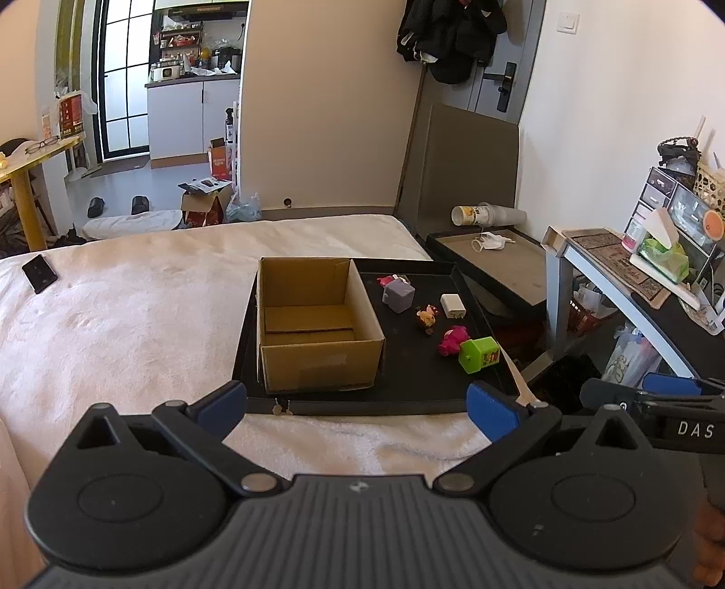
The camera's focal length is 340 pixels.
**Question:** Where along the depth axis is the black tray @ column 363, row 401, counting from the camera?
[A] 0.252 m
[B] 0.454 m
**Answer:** B

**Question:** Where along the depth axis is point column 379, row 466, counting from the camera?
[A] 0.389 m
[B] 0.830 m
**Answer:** A

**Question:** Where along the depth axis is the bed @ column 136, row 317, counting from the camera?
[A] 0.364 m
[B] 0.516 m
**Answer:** B

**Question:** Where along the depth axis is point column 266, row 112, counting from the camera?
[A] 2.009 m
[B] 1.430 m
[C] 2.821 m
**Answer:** B

